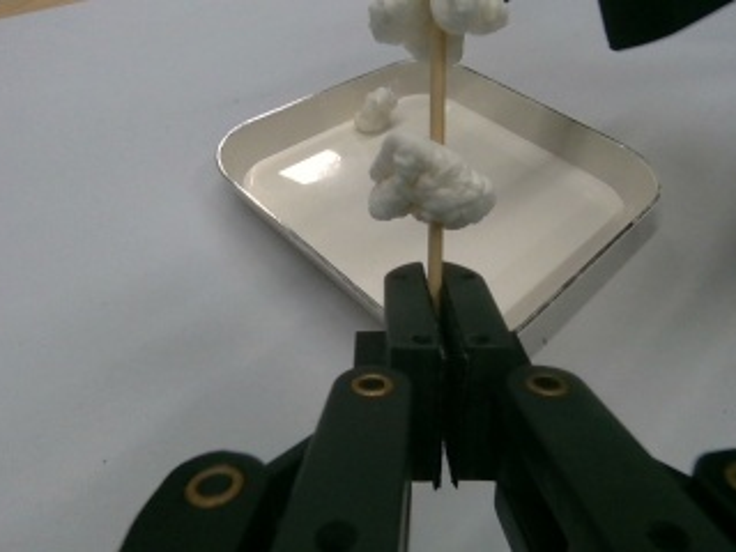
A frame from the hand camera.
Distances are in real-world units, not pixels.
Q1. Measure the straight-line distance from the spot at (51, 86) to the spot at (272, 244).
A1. ~17.7 cm

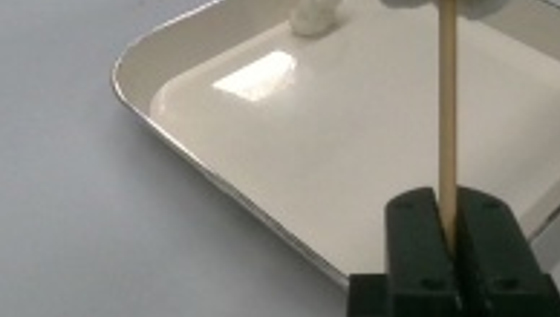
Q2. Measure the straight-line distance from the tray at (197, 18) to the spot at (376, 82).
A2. ~7.0 cm

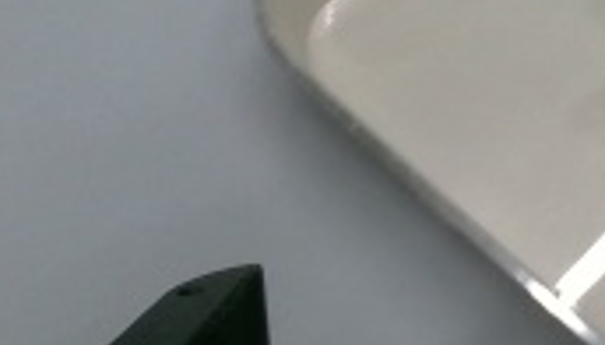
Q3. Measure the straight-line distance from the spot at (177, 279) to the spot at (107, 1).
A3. ~8.0 cm

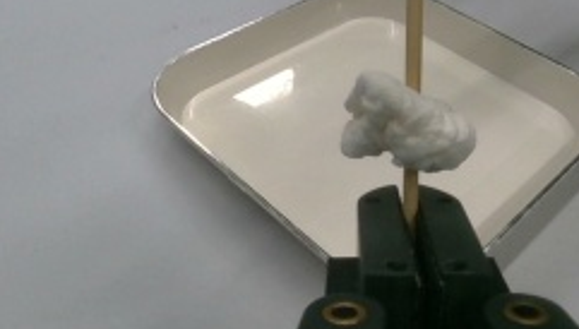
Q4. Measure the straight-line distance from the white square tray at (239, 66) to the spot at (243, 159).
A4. ~5.7 cm

